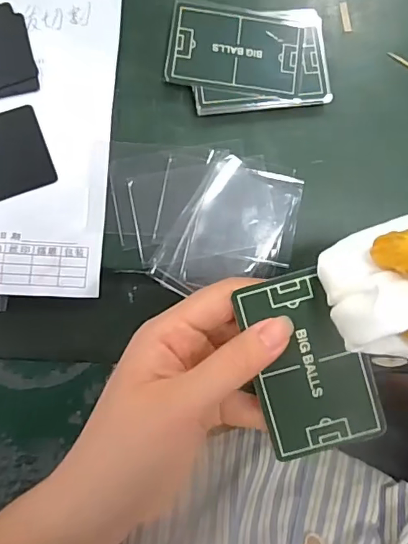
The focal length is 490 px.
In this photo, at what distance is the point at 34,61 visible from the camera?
1.028 feet

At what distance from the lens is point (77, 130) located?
309mm

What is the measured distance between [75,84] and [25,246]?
107mm

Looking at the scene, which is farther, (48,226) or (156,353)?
(48,226)

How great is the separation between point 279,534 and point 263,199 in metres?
0.20

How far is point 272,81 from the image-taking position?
1.001 ft

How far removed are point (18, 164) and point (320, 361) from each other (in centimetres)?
21.5

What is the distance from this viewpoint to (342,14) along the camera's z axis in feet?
1.05

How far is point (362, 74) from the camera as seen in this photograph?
0.32 metres

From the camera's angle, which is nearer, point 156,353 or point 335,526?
point 156,353

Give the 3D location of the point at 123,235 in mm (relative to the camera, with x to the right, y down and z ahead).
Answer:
(-50, -24, 311)

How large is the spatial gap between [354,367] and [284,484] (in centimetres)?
14.0

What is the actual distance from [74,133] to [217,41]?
108 mm

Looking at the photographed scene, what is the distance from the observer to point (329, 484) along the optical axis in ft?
1.09

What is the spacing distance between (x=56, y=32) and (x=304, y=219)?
0.662 feet

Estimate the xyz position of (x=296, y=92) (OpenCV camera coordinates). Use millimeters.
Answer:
(60, -117, 306)

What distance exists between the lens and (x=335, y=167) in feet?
1.03

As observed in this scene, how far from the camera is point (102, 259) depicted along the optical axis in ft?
1.02

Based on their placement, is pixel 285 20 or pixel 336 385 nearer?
pixel 336 385

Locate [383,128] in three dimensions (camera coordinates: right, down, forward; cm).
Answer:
(12.2, -9.8, 31.7)

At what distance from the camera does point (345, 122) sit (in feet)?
1.04
